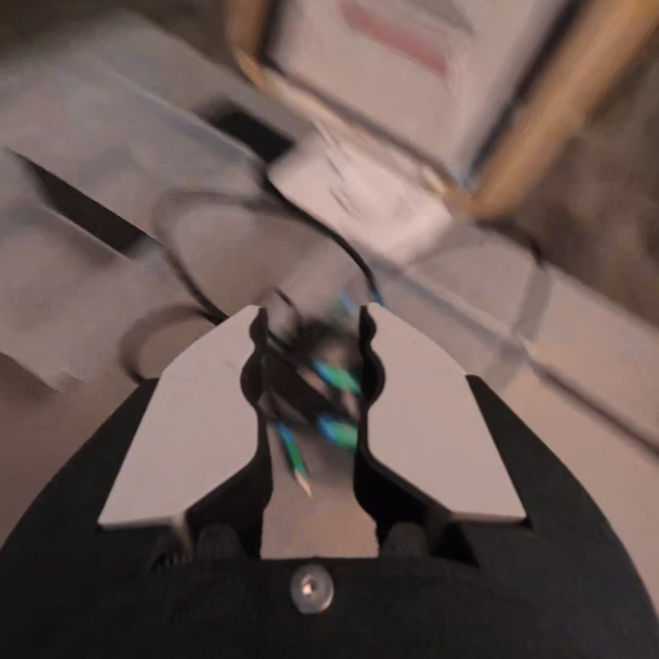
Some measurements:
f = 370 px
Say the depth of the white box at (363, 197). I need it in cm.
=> 53.0
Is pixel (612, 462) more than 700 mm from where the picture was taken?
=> no
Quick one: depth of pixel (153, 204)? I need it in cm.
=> 47.0
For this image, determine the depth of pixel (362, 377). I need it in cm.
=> 10.7
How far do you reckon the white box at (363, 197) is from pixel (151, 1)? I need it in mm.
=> 2633
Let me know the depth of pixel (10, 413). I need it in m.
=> 0.323
